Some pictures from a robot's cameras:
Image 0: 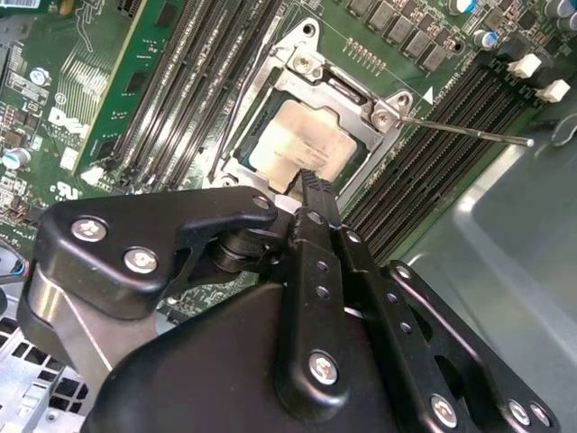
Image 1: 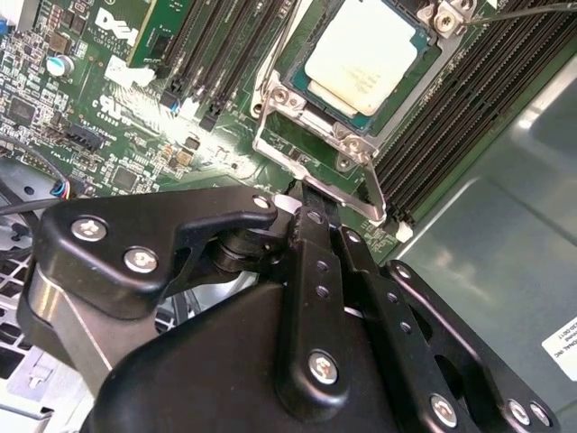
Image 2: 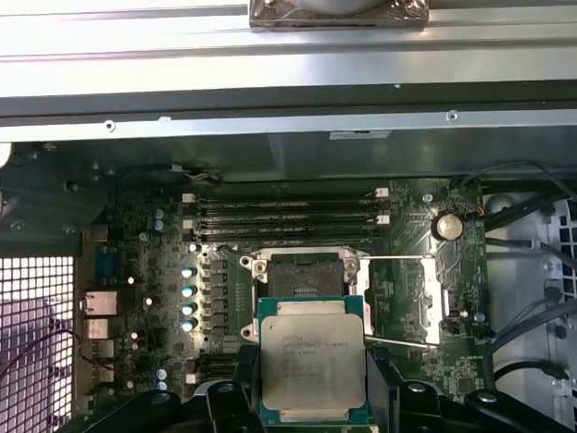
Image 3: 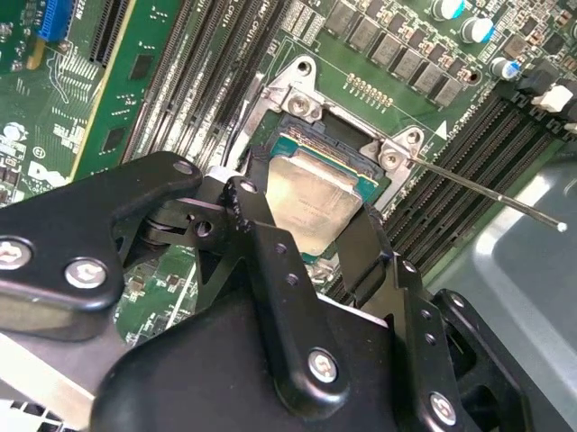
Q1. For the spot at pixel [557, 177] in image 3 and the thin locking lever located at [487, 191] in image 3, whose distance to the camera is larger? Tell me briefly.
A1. The spot at pixel [557, 177] in image 3 is the more distant one.

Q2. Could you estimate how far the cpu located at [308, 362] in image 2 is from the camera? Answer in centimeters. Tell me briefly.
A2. Estimated at 15.3 centimeters.

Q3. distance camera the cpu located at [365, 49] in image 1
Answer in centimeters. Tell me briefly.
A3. It's roughly 16.6 centimeters from the lens.

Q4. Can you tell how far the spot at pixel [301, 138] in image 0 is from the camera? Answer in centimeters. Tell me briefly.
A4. Roughly 17.3 centimeters from the viewpoint.

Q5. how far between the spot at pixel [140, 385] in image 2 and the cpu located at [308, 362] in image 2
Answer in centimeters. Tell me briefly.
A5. It's about 19.0 centimeters.

